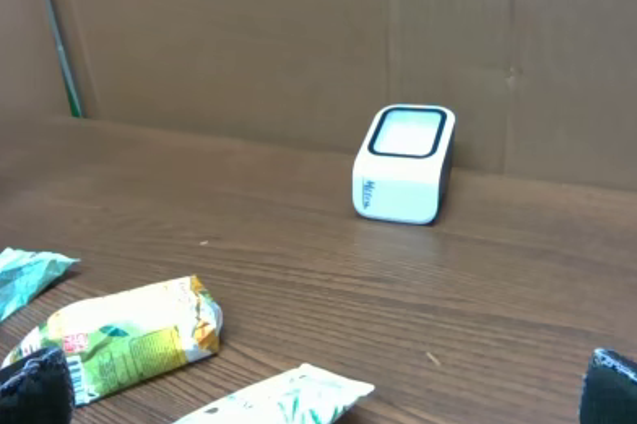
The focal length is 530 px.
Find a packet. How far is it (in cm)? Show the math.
Pixel: (138, 332)
Edges: (96, 299), (129, 384)
Size in the image = √((129 - 96)² + (384 - 299)²) = 91 px
Real size ≈ 6.4 cm
Distance = focal length × real size / size in the image = 530 × 6.4 / 91 = 37.3 cm
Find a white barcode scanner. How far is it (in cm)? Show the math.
Pixel: (402, 164)
Edges: (356, 158), (449, 167)
Size in the image = √((449 - 356)² + (167 - 158)²) = 93 px
Real size ≈ 9.5 cm
Distance = focal length × real size / size in the image = 530 × 9.5 / 93 = 54.1 cm
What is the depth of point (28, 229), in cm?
59.1
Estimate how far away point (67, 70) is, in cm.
105.7
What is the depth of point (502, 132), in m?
0.62
